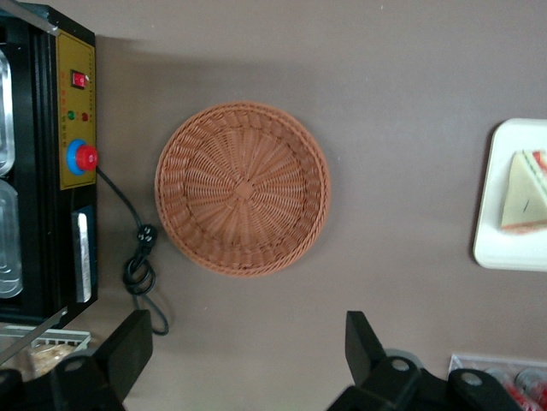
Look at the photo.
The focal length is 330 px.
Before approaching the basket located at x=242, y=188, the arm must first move four centimetres left and two centimetres up.
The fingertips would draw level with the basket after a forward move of forty-three centimetres.
